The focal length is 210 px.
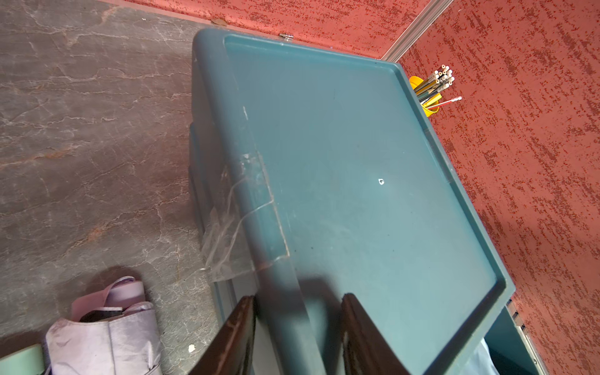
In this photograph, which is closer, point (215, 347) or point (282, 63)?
point (215, 347)

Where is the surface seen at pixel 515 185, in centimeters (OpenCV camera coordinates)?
(53.2, -0.2, 51.2)

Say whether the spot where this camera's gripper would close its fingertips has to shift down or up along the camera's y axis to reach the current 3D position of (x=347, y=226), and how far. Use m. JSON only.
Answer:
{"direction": "up", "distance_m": 0.030}

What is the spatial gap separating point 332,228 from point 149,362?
0.712ft

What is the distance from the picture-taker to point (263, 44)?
130mm

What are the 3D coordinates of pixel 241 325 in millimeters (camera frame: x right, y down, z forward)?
(-20, 47, 75)

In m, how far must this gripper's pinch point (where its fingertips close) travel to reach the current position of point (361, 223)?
0.054

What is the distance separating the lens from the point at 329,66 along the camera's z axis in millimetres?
159

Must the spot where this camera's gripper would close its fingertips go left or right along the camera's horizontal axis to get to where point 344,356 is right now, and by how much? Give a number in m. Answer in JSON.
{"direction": "right", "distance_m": 0.020}

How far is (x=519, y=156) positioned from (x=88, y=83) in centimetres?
84.2

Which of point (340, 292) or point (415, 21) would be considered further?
point (415, 21)

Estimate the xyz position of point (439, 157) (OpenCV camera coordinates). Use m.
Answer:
(0.124, -0.023, 0.184)

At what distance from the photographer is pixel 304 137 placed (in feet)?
0.408

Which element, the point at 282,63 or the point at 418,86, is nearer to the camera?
the point at 282,63

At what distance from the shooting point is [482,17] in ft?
1.716

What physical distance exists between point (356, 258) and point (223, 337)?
2.74 inches

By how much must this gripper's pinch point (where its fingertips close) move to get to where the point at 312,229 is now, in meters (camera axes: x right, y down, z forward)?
(0.007, -0.030, 0.010)

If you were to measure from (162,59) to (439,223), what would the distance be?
0.439 m

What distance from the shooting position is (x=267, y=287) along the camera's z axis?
8.2 cm

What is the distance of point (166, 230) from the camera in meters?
0.267

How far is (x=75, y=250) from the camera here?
0.737ft

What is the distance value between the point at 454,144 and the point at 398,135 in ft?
1.901

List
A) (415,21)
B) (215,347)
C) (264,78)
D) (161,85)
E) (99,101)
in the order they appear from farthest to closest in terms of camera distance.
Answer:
(415,21)
(161,85)
(99,101)
(264,78)
(215,347)

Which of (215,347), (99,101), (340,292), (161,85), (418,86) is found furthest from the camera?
(418,86)

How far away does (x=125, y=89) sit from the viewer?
304 mm

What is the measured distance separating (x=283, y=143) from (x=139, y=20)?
1.388ft

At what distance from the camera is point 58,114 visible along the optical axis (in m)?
0.259
